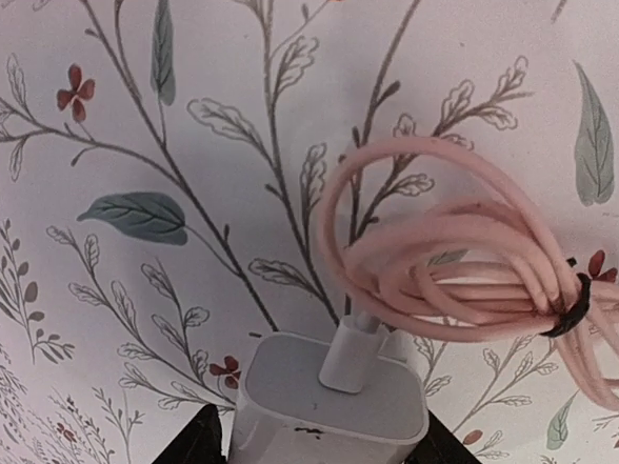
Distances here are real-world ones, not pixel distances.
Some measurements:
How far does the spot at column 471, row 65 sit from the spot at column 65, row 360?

Roughly 15.8 centimeters.

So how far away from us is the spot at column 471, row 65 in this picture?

Roughly 6.1 centimeters.

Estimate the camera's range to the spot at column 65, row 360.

Roughly 11.0 centimeters.

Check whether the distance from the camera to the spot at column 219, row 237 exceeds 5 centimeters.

Yep.

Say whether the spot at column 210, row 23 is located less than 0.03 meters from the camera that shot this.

Nope.

